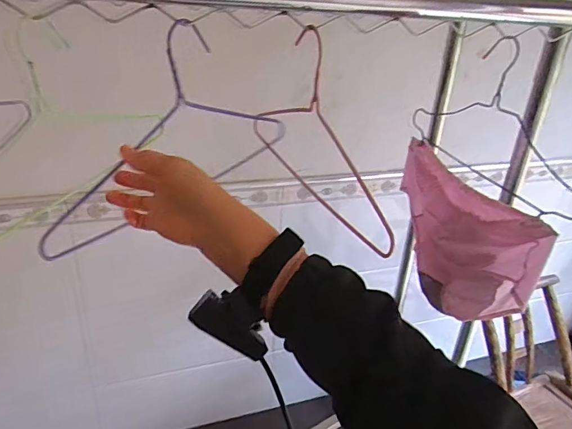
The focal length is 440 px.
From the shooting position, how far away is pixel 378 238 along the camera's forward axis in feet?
4.783

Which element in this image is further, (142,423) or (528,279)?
(142,423)

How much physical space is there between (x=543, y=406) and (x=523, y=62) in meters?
1.215

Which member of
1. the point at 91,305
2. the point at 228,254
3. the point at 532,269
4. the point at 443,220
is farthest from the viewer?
the point at 91,305

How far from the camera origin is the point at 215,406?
1.489m

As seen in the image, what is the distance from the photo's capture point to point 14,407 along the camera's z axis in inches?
59.11

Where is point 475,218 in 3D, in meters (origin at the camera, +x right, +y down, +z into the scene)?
(0.311, 0.007, 0.733)

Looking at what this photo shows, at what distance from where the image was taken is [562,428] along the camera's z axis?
4.771 feet

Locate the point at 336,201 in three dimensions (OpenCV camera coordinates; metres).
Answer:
(0.167, -0.044, 1.471)

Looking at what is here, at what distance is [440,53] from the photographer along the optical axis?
3.388 feet

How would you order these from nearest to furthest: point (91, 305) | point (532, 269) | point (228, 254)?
point (228, 254) < point (532, 269) < point (91, 305)

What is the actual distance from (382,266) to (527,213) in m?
0.810

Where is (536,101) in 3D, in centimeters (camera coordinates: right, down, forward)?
(46.4, -20.9, 82.4)

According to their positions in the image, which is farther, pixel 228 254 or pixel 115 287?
pixel 115 287

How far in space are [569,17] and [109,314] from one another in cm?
140.0

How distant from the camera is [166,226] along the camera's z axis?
1.427ft

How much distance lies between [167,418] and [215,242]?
1.353 meters

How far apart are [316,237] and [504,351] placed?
0.749 metres

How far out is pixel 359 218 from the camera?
1460mm

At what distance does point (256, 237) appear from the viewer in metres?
0.387

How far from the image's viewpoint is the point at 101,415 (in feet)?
4.996

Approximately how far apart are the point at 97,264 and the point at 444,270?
1.049 meters

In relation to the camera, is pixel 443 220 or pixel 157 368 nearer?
pixel 443 220
